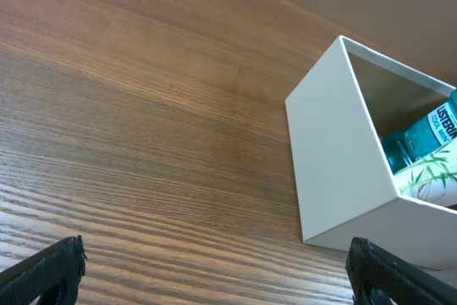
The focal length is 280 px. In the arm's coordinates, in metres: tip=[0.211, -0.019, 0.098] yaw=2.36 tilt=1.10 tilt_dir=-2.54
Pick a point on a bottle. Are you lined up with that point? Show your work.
Bottle: pixel (445, 119)
Spot straight below the gripper: (153, 295)
Gap right in the image ≈ 0.276 m
Gap up in the image ≈ 0.177 m
Image right, in the arm's axes = (cos(yaw), sin(yaw)) = (cos(2.36), sin(2.36)) = (-0.710, 0.704)
Image up, in the arm's axes = (-sin(yaw), cos(yaw)) = (-0.704, -0.710)
Move = gap right × image right + gap up × image up = 0.276 × (-0.710, 0.704) + 0.177 × (-0.704, -0.710) = (-0.321, 0.069) m
Goal = tip + move = (0.211, -0.019) + (-0.321, 0.069) = (-0.110, 0.050) m
Distance to move = √((-0.321)² + 0.069²) = 0.328 m
Lined up (within 0.02 m)? 0.328 ≥ 0.02, so no
